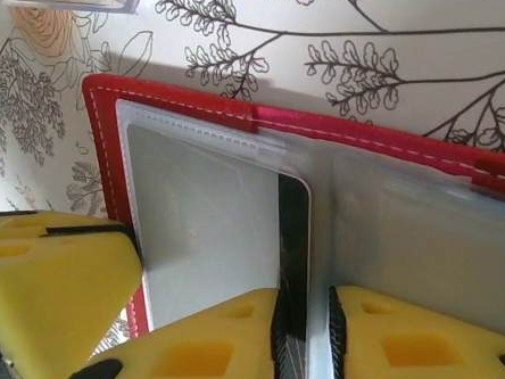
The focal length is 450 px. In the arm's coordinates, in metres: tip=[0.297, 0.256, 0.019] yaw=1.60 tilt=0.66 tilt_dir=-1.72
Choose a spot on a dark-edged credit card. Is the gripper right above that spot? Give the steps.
Dark-edged credit card: at (294, 240)
Spot straight below the gripper: (308, 306)
Offset right in the picture ≈ -0.003 m
Offset up in the picture ≈ 0.015 m
Picture right, in the arm's axes = (cos(yaw), sin(yaw)) = (cos(1.60), sin(1.60)) = (-0.029, 1.000)
Picture up, in the arm's axes = (-sin(yaw), cos(yaw)) = (-1.000, -0.029)
Move = offset right × picture right + offset up × picture up = -0.003 × (-0.029, 1.000) + 0.015 × (-1.000, -0.029) = (-0.015, -0.003) m
New position = tip + move = (0.297, 0.256) + (-0.015, -0.003) = (0.282, 0.253) m
Distance to move = √((-0.015)² + (-0.003)²) = 0.015 m
Lined up (within 0.02 m)? 0.015 < 0.02, so yes
